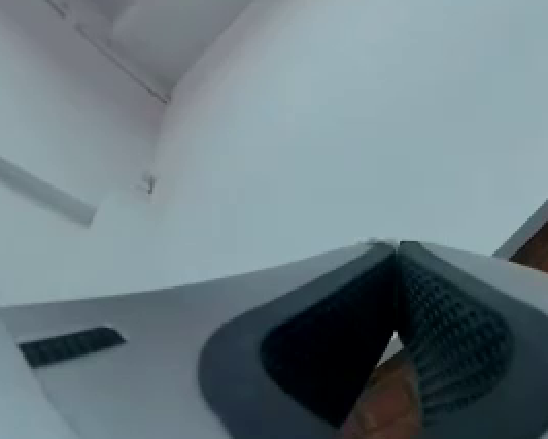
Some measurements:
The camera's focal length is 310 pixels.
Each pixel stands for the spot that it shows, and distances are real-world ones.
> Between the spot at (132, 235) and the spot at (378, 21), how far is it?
96.0 cm
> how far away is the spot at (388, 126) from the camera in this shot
51.3 cm
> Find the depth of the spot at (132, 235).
105.6 cm
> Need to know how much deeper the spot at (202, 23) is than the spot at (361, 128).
100.5 cm
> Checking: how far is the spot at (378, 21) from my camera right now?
62.4 cm
